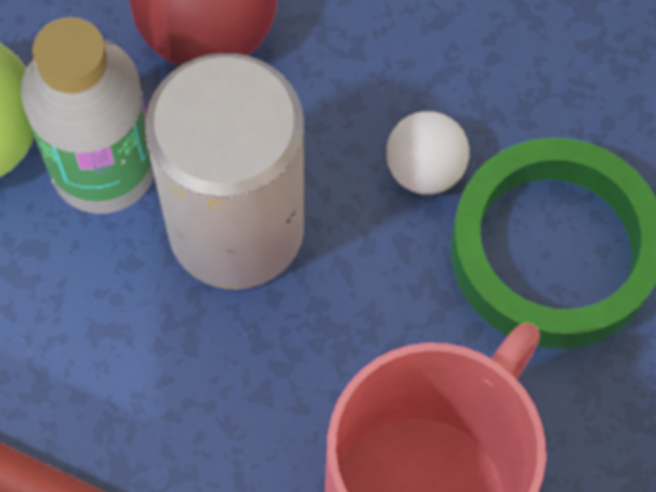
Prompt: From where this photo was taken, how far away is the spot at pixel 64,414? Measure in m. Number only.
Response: 0.710

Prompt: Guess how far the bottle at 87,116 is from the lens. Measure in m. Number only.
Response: 0.662

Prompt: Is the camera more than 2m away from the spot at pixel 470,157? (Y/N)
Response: N

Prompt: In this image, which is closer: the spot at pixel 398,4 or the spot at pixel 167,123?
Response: spot at pixel 167,123

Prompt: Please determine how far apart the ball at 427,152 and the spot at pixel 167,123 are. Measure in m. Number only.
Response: 0.144

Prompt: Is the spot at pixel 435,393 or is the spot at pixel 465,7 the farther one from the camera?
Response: spot at pixel 465,7

